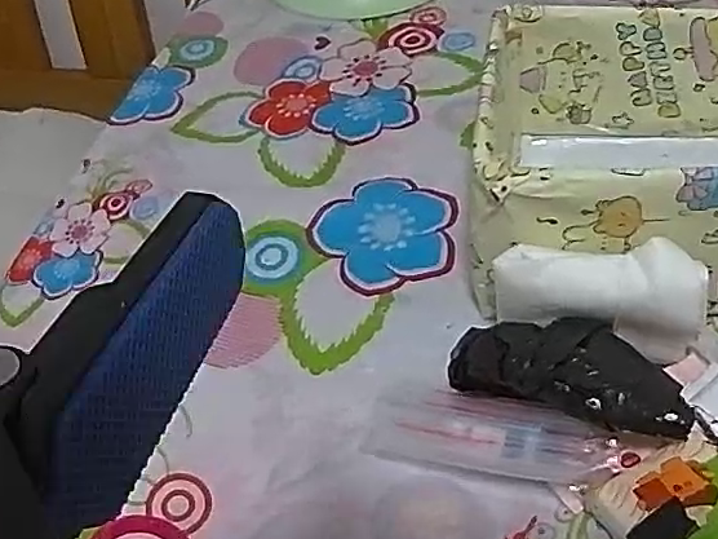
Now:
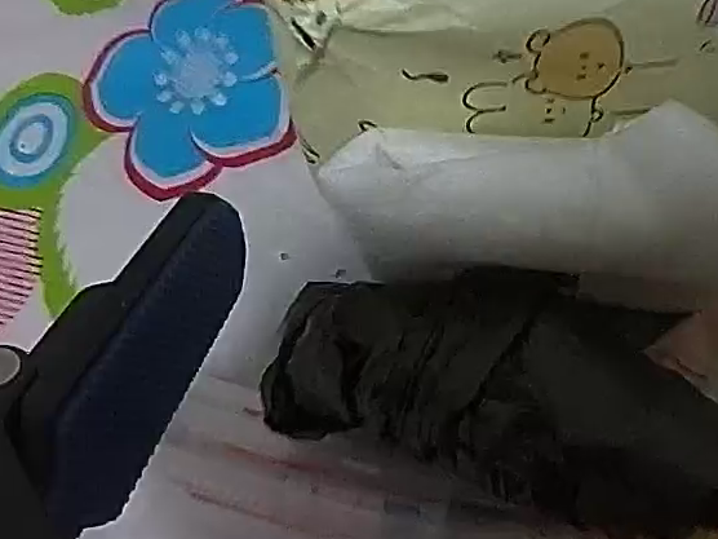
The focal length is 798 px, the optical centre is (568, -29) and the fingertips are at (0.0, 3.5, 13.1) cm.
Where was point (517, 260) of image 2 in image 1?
[584, 312]
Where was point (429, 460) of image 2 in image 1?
[536, 396]
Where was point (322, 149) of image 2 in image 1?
[488, 256]
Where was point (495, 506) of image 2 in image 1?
[566, 427]
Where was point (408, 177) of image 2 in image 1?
[536, 265]
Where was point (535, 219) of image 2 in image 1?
[594, 290]
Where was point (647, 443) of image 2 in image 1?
[645, 385]
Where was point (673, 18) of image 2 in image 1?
[664, 198]
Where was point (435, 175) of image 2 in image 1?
[549, 265]
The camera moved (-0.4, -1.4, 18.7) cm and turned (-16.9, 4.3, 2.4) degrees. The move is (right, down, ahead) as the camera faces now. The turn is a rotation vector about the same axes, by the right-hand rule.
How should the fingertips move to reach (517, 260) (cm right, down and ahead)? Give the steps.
In image 1: (584, 312)
Lens distortion: too large to triangulate
Depth by eye ≈ 15.6 cm
Right of the camera ≈ -1.1 cm
Down from the camera ≈ 5.9 cm
From the fingertips = (right, down, depth) − fingertips = (-1.1, 5.9, 15.6) − (0.0, 3.5, 13.1) = (-1.1, 2.4, 2.5) cm
Would the fingertips close on that exact spot? no
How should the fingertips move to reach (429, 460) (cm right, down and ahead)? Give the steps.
In image 1: (536, 396)
Lens distortion: significant, but it mostly cancels in the depth
With the camera's turn undone = (536, 396) rotated by (16.9, -4.3, -2.4) degrees = (493, 131)
Parallax in y = 131 − 460 = -329 px
Pixels from centre = 131 − (-29) = 160 px
Depth = (focal length × move down − pixels from centre × move ahead) ÷ parallax = (798 × (-1.4) − 160 × 18.7) ÷ (-329) = (-1117.2 − 2992) ÷ (-329) = -4109.2 ÷ (-329) = 12.5 cm
Right of the camera ≈ -2.6 cm
Down from the camera ≈ 9.0 cm
From the fingertips = (right, down, depth) − fingertips = (-2.6, 9.0, 12.5) − (0.0, 3.5, 13.1) = (-2.6, 5.5, -0.6) cm
Would the fingertips close on that exact spot? no
